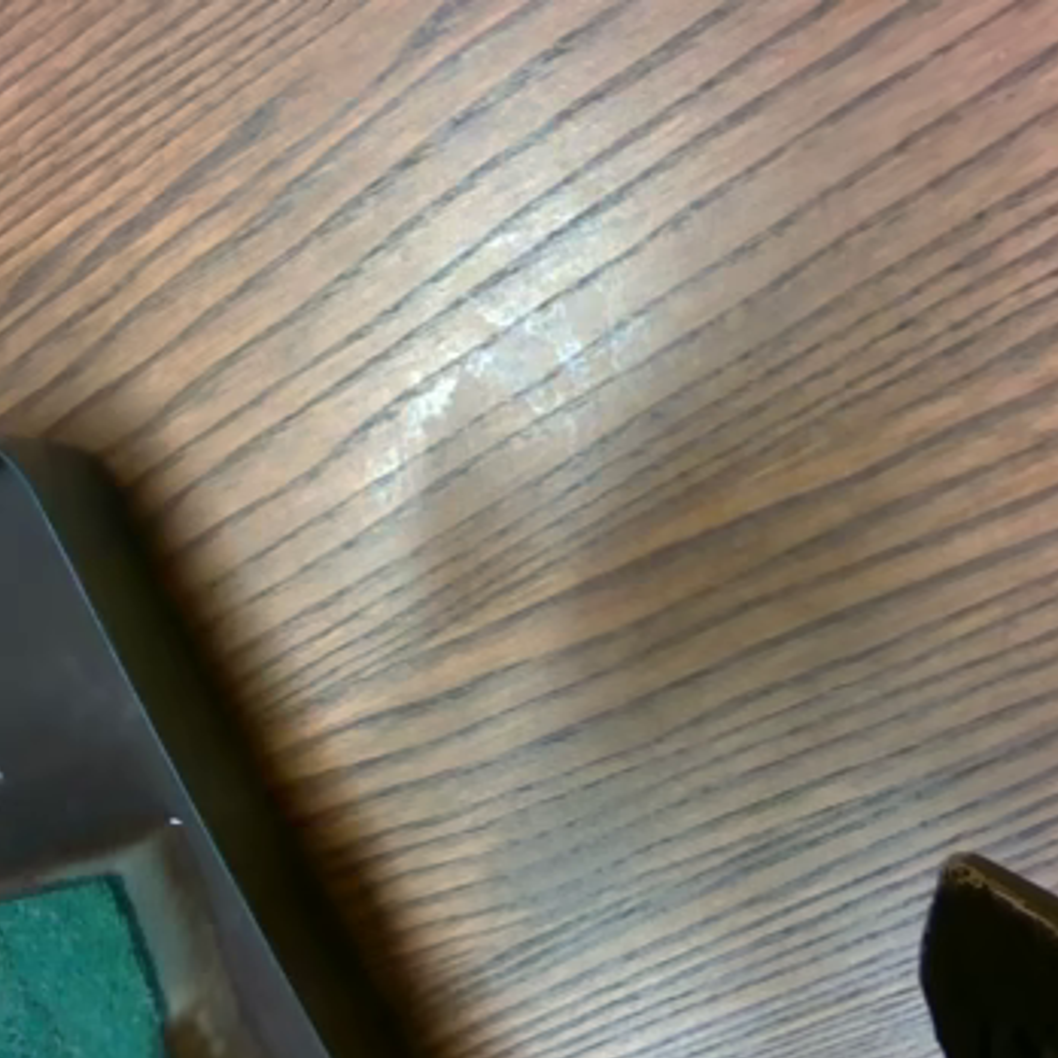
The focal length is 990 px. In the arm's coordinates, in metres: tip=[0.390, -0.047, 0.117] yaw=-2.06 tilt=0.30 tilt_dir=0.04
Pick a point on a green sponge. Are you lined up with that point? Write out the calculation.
Green sponge: at (68, 1019)
Where the gripper would land: (536, 608)
Error right in the image ≈ -0.103 m
Error up in the image ≈ -0.096 m
Image right, in the arm's axes = (cos(yaw), sin(yaw)) = (cos(-2.06), sin(-2.06)) = (-0.470, -0.883)
Image up, in the arm's axes = (-sin(yaw), cos(yaw)) = (0.883, -0.470)
Move = error right * image right + error up * image up = -0.103 * (-0.470, -0.883) + (-0.096) * (0.883, -0.470) = (-0.036, 0.136) m
Goal = tip + move = (0.390, -0.047) + (-0.036, 0.136) = (0.354, 0.089) m
Length of the move = sqrt((-0.036)^2 + 0.136^2) = 0.141 m
Lined up (within 0.02 m)? 0.141 >= 0.02, so no
